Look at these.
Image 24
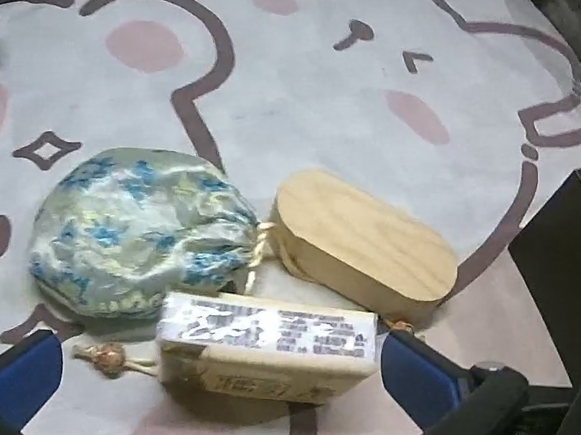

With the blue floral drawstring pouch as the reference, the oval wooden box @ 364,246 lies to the right in the picture.
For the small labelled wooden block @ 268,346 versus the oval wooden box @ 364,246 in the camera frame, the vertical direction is down.
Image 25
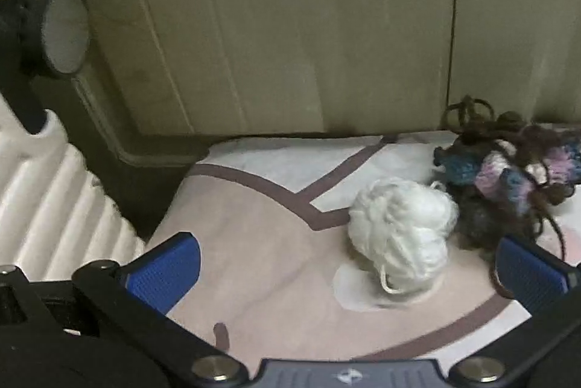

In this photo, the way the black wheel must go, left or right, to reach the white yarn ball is right.
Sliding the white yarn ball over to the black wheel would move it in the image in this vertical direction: up.
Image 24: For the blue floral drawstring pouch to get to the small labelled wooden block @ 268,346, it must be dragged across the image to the right.
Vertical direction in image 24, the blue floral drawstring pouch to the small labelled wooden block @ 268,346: down.
